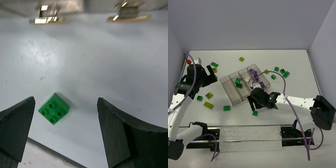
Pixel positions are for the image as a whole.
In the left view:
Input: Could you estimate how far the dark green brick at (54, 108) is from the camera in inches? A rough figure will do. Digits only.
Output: 8
